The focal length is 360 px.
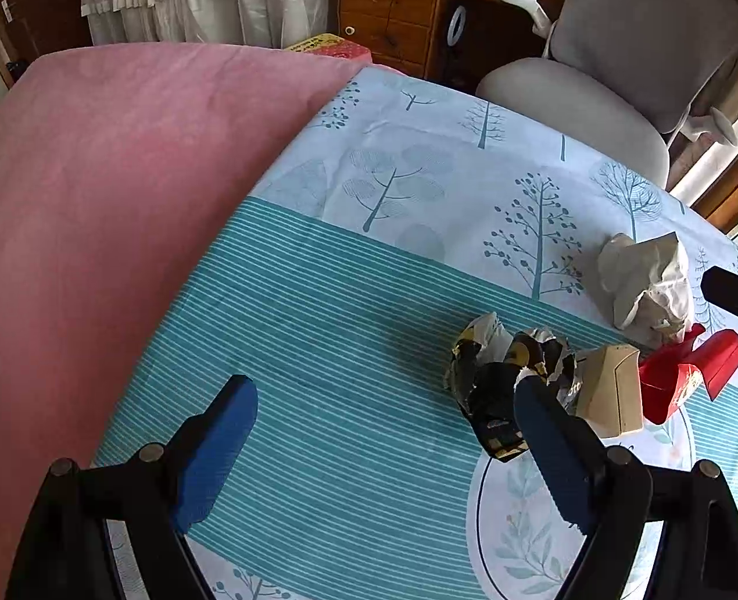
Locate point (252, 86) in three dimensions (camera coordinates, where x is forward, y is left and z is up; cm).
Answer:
(51.2, 20.3, 36.1)

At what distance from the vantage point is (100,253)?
385 millimetres

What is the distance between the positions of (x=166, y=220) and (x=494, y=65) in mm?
1152

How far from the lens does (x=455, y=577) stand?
15.5 cm

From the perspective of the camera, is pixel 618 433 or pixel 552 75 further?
pixel 552 75

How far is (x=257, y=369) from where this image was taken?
0.202 metres

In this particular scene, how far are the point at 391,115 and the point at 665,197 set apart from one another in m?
0.310

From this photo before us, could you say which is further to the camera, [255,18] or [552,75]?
[255,18]

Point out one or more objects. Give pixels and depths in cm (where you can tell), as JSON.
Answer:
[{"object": "pink cloth", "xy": [64, 217]}, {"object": "small beige carton", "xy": [613, 394], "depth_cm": 17.6}, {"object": "crumpled black-and-gold wrapper", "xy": [491, 374], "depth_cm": 15.7}, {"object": "crumpled white tissue", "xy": [648, 286], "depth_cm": 18.1}, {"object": "red box", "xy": [691, 371]}, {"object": "tree-print tablecloth", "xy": [360, 298], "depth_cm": 22.3}]

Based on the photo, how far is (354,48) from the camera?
94.4 centimetres

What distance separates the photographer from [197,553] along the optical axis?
0.154 meters

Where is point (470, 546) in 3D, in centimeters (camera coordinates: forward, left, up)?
(16.3, -5.6, -14.2)

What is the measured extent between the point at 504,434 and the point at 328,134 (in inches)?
10.34

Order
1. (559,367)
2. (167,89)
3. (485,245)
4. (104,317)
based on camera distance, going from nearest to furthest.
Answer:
1. (559,367)
2. (485,245)
3. (104,317)
4. (167,89)

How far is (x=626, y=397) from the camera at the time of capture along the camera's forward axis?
174mm

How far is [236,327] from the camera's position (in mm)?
213

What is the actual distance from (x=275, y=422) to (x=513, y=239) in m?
0.203

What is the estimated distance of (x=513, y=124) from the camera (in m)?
0.300
